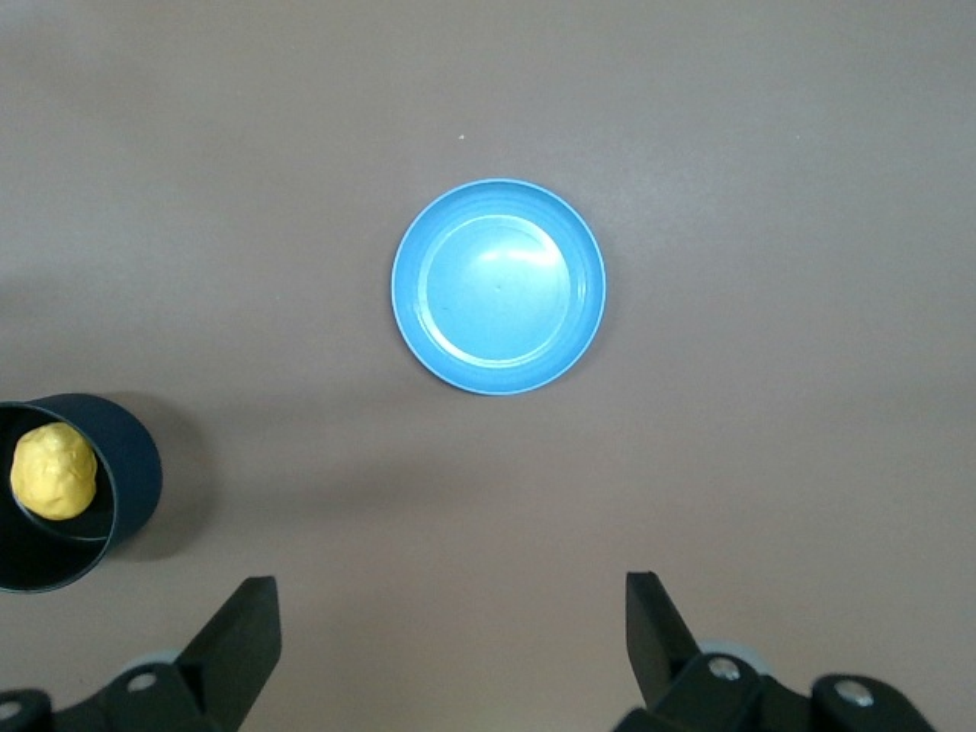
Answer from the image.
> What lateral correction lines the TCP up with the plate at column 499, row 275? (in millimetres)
22 mm to the right
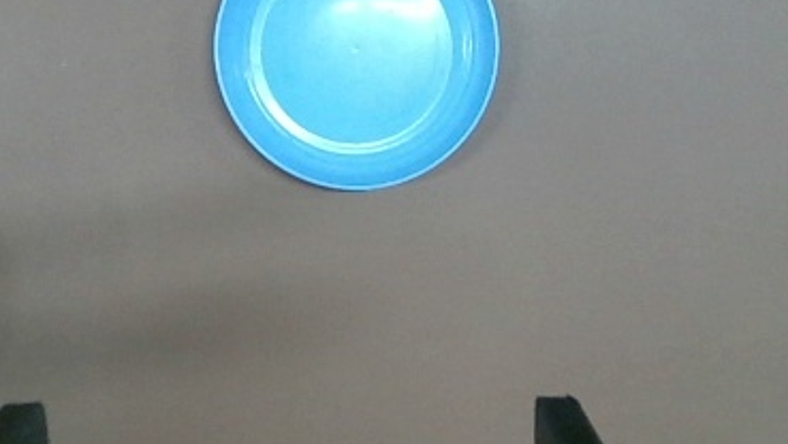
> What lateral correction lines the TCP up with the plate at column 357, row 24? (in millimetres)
23 mm to the right
